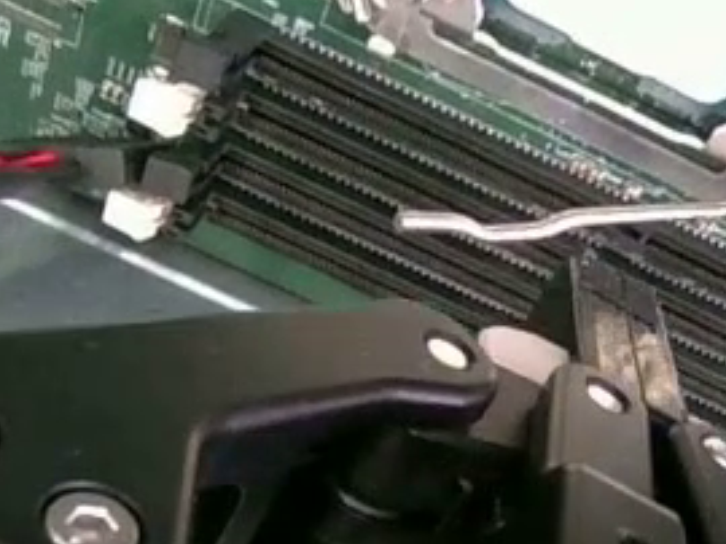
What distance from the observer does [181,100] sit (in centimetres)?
17.2

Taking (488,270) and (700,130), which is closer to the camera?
(700,130)

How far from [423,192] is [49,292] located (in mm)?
65

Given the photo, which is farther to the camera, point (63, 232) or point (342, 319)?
point (63, 232)

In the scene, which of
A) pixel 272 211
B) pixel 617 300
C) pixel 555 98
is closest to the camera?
pixel 617 300

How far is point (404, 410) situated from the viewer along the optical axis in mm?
105

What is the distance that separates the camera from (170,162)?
0.175 m

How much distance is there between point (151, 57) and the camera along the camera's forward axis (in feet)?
0.624

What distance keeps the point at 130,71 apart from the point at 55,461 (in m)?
0.125

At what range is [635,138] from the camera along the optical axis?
0.172m

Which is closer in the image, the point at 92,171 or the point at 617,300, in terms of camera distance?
the point at 617,300

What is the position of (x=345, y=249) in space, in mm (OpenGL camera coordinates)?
(-3, 4, -194)

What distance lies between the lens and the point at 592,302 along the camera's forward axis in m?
0.146

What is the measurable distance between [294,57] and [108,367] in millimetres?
97

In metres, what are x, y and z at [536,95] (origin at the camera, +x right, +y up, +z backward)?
(0.028, 0.028, -0.172)

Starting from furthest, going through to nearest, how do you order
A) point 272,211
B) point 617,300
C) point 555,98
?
point 272,211 → point 555,98 → point 617,300

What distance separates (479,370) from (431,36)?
0.239ft

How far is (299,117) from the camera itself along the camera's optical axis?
182mm

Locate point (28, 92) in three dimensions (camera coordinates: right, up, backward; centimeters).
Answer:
(-5.8, 3.1, -19.9)

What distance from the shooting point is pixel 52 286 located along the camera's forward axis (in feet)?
0.622

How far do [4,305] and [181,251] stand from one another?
35 millimetres

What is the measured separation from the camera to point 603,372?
13.0 cm
